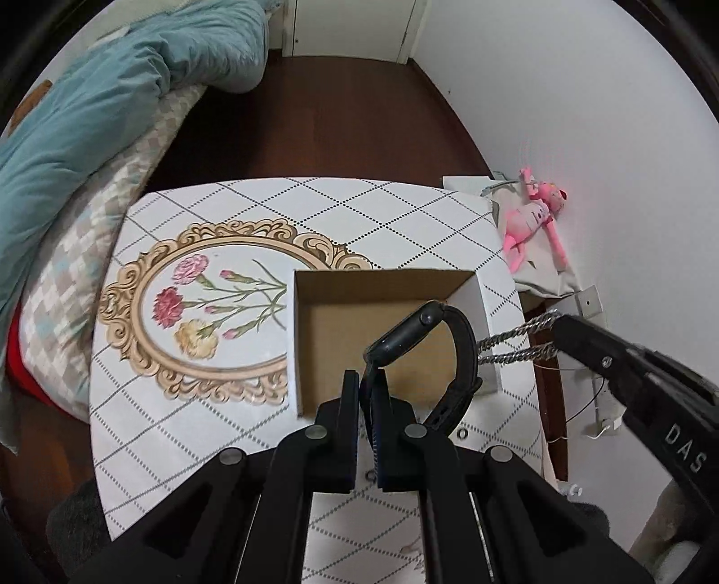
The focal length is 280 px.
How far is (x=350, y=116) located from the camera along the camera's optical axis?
3.516ft

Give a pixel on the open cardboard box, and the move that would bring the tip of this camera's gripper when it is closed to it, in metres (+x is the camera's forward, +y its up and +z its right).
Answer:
(310, 341), offset (0.138, -0.001, -0.050)

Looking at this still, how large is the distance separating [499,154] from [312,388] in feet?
3.63

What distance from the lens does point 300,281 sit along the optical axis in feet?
0.78

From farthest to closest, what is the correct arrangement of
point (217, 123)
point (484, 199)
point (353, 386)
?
point (217, 123)
point (484, 199)
point (353, 386)

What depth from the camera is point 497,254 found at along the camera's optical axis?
35.1 centimetres

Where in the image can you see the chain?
[518,355]

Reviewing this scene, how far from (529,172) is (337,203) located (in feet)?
2.36

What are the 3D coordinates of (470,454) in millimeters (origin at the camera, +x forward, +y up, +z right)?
(72, -46, 34)

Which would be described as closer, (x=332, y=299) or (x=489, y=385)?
(x=489, y=385)

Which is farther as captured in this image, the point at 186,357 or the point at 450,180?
the point at 450,180

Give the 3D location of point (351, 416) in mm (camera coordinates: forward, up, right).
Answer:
(96, -41, -4)

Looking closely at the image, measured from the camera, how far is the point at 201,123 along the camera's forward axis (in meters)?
0.93

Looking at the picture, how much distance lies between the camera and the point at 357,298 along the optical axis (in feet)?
0.92

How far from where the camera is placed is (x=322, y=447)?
0.07m

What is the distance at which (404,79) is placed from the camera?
1335 millimetres

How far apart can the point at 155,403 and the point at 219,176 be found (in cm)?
91.7

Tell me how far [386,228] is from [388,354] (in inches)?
9.95

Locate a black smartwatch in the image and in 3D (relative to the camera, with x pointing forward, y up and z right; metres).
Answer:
[406, 335], at (0.106, -0.012, 0.018)

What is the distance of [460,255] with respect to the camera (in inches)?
13.37
